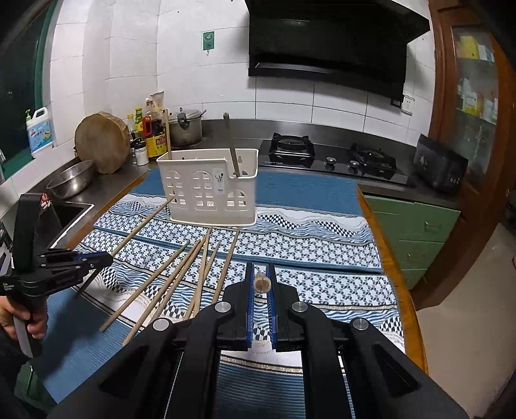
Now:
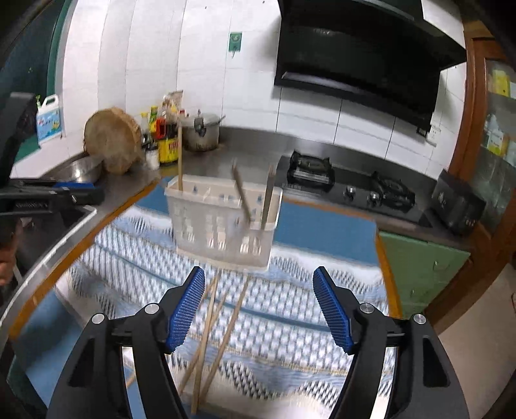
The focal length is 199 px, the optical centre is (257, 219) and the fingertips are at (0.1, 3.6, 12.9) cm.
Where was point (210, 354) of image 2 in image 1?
[206, 298]
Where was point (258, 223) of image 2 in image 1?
[239, 175]
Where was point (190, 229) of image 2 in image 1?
[181, 194]
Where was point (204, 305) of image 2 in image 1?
[198, 258]
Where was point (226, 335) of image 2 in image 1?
[221, 280]
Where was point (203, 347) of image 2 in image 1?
[199, 293]
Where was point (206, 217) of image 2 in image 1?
[194, 176]
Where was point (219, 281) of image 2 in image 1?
[210, 237]
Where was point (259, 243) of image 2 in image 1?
[243, 197]
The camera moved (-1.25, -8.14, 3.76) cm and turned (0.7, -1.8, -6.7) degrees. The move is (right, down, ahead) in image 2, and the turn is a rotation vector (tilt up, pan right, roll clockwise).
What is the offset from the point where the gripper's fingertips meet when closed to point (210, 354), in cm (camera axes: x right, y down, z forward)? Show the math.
In image 1: (206, 298)
Lens distortion: too large to triangulate
Estimated depth ≈ 23.3 cm
Right of the camera ≈ -6.7 cm
Down from the camera ≈ 19.4 cm
Offset = (right, down, depth) − fingertips = (-6.7, 19.4, 23.3) − (0.1, 3.6, 12.9) = (-6.8, 15.8, 10.4) cm
Between the fingers? no
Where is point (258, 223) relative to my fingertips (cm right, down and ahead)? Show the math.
In image 1: (239, 175)
Lens distortion: small
Without the rotation = (239, 175) rotated by (-0.7, 1.8, 6.7) degrees = (250, 176)
Shift in y = 176 − 223 = -47 px
Pixels from centre = 176 − 219 = -43 px
Depth = (focal length × move down − pixels from centre × move ahead) ÷ shift = (199 × (-8.14) − (-43) × 3.76) ÷ (-47) = (-1619.86 − (-161.68)) ÷ (-47) = -1458.18 ÷ (-47) = 31.0 cm
Right of the camera = (x − centre x) × depth ÷ focal length = (258 − 257) × 31.0 ÷ 199 = 0.2 cm
Down from the camera = (y − centre y) × depth ÷ focal length = (223 − 219) × 31.0 ÷ 199 = 0.6 cm
Offset = (right, down, depth) − fingertips = (0.2, 0.6, 31.0) − (0.1, 3.6, 12.9) = (0.1, -3.0, 18.1) cm
Between the fingers? no
